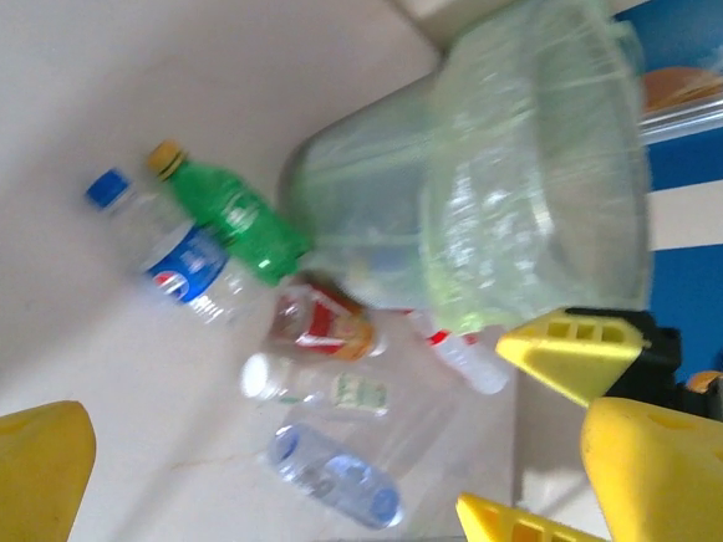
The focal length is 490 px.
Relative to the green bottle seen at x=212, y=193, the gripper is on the right.
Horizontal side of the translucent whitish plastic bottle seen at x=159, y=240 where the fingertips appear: right
